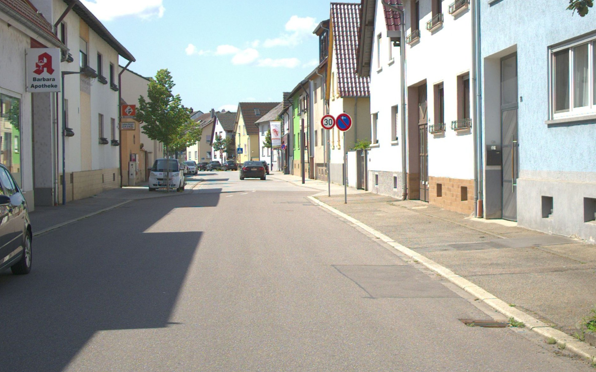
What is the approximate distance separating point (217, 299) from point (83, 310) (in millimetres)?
1453

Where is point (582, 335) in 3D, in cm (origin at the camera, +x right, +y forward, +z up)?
(245, 938, -128)

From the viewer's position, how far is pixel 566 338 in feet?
30.6

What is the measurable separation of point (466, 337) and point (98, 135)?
1434 inches

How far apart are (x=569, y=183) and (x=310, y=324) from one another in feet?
31.8

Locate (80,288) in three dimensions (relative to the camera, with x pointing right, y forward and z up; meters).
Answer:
(-2.61, 13.08, -1.22)

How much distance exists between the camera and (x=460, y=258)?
53.4 feet

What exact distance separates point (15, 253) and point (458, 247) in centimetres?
770

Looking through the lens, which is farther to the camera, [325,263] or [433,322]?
[325,263]

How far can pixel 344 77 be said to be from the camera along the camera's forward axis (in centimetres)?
6313

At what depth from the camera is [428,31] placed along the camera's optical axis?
32133mm

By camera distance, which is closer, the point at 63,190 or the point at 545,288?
the point at 545,288

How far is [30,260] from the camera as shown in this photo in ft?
47.9

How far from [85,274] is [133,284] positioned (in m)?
1.61

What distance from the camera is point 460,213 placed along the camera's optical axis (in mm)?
26677

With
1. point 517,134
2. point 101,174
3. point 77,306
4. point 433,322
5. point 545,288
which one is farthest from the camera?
point 101,174

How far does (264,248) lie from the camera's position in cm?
1813

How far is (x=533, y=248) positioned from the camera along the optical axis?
17.2m

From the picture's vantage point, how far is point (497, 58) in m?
24.0

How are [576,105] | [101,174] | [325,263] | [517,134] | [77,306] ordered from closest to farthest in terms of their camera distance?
[77,306] < [325,263] < [576,105] < [517,134] < [101,174]

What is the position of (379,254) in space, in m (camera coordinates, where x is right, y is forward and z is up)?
(1.29, 17.31, -1.08)

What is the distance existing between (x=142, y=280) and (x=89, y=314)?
3.06 m

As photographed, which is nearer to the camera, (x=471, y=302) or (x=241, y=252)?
(x=471, y=302)
